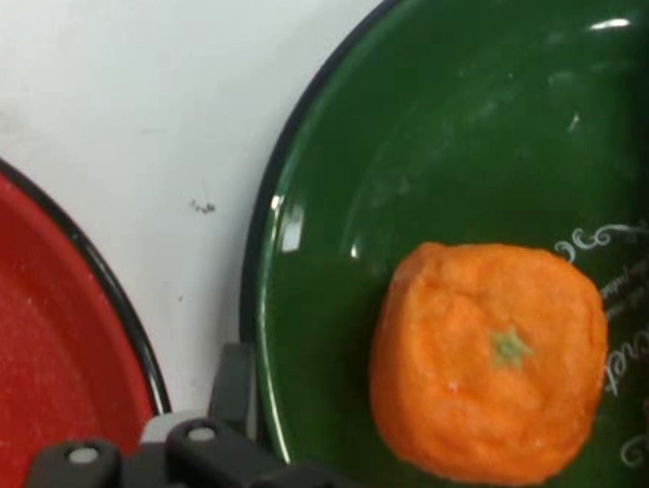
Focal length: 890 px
Prompt: Camera-to-orange at x=488, y=358 range? Round it.
Response: 21 cm.

Prompt: Camera-to-point x=568, y=237 range? Round it.
Response: 26 cm.

Prompt: Camera-to-point x=39, y=206 range? Round it.
Response: 23 cm.

Prompt: Camera-to-point x=188, y=126 range? Round it.
Response: 27 cm.

